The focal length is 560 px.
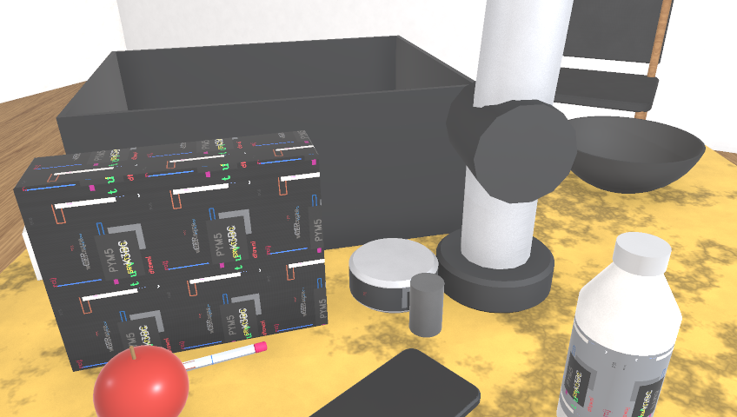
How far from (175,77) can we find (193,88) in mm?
27

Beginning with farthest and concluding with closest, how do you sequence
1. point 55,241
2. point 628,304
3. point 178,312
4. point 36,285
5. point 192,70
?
point 192,70 > point 36,285 > point 178,312 > point 55,241 > point 628,304

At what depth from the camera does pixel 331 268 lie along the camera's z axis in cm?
58.2

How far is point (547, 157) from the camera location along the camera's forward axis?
452mm

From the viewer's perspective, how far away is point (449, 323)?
1.638 feet

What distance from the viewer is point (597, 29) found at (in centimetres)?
212.1

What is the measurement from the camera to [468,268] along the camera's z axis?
1.691 feet

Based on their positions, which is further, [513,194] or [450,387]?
[513,194]

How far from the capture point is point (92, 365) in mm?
452

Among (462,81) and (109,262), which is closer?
(109,262)

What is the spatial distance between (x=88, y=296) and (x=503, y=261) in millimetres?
346

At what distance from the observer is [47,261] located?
0.41 m

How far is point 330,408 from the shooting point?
0.40 meters

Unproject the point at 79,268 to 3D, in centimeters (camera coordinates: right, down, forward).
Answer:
(-21.3, 4.4, 41.4)

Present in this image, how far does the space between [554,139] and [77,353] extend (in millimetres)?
413

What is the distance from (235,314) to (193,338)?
4.0cm

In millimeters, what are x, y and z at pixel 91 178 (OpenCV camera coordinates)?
(-192, -21, 390)
